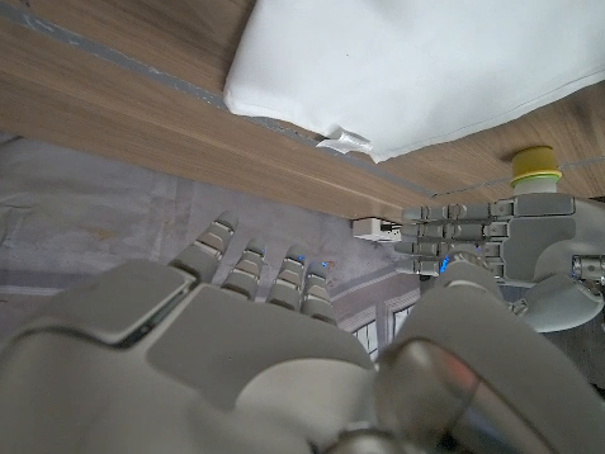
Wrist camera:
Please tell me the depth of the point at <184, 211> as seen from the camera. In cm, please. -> 53.0
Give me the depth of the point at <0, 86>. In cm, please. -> 29.7
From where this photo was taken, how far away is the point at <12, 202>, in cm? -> 38.2
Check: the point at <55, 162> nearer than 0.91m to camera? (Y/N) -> Y.
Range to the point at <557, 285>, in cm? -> 26.2
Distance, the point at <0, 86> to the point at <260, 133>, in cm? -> 27.6
